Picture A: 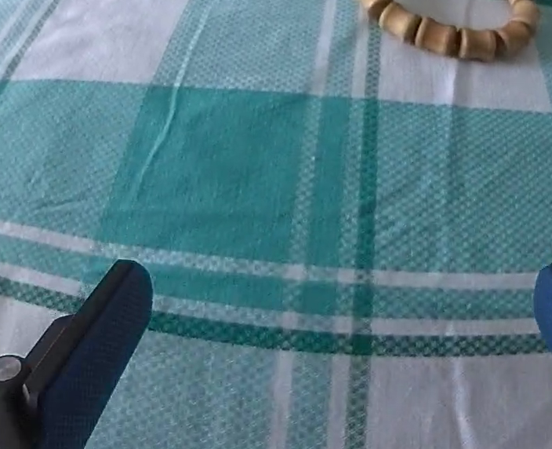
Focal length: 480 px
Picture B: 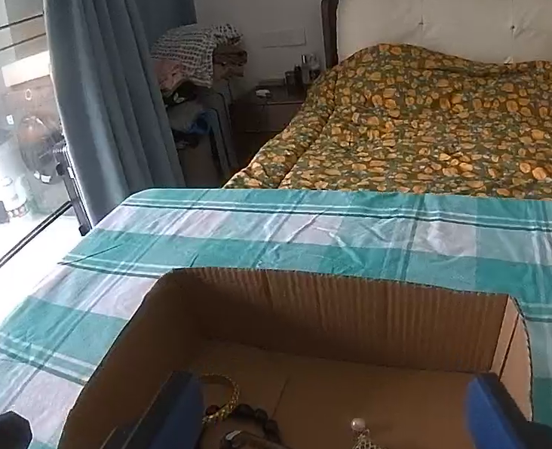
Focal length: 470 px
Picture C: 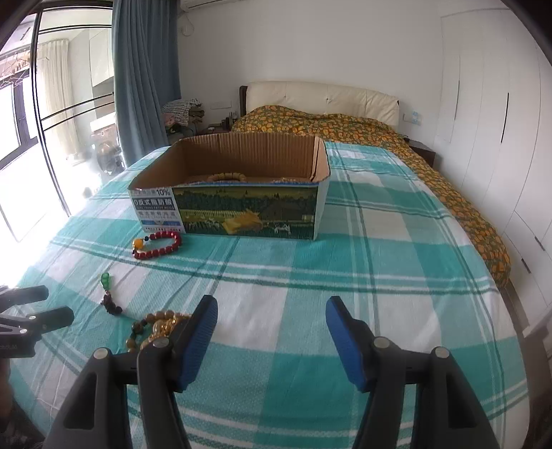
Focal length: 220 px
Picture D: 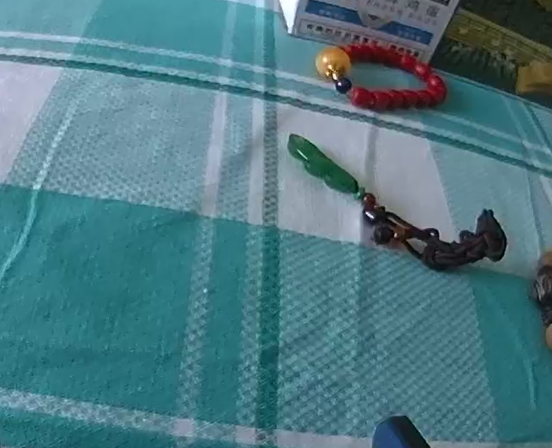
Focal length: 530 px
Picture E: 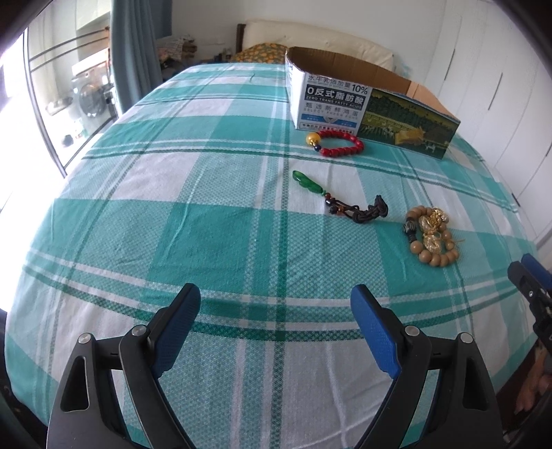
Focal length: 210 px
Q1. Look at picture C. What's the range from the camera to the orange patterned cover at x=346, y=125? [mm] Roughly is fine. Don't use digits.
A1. one thousand nine hundred eight millimetres

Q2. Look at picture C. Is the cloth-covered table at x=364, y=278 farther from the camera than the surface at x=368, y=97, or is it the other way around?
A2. the surface at x=368, y=97

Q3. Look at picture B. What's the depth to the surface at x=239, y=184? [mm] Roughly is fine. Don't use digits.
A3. one thousand four hundred three millimetres

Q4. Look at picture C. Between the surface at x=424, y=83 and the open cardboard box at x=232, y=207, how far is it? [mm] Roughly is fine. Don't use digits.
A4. two thousand eight hundred sixty-eight millimetres

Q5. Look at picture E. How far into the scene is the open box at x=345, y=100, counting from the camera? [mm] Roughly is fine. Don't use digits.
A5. two hundred eighteen millimetres

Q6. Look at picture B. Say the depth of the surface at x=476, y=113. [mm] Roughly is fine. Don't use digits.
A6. one thousand six hundred ninety-three millimetres

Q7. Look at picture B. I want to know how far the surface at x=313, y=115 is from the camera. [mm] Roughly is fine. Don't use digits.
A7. one thousand nine hundred twelve millimetres

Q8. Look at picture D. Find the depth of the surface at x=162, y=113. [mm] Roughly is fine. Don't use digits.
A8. two hundred five millimetres

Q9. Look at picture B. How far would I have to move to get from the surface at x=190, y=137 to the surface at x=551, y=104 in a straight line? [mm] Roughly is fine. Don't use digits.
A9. one thousand six hundred fifty-nine millimetres

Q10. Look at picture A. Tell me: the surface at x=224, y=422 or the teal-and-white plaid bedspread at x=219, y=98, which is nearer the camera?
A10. the surface at x=224, y=422

